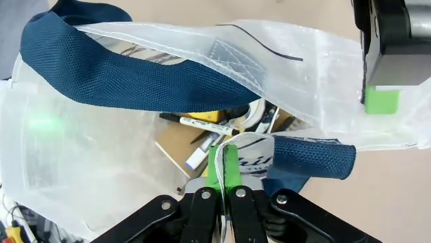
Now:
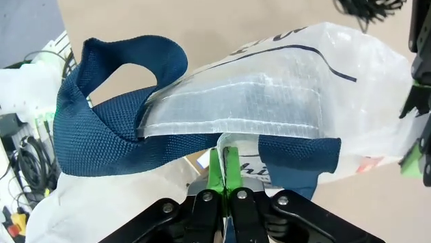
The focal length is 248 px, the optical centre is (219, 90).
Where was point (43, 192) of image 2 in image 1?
hidden
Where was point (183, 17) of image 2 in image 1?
[168, 23]
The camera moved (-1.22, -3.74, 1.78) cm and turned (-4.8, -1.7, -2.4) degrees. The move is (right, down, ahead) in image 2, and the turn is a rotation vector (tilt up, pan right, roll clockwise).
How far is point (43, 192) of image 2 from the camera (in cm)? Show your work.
In image 1: hidden, so can't triangulate
Estimated depth ≈ 62.6 cm
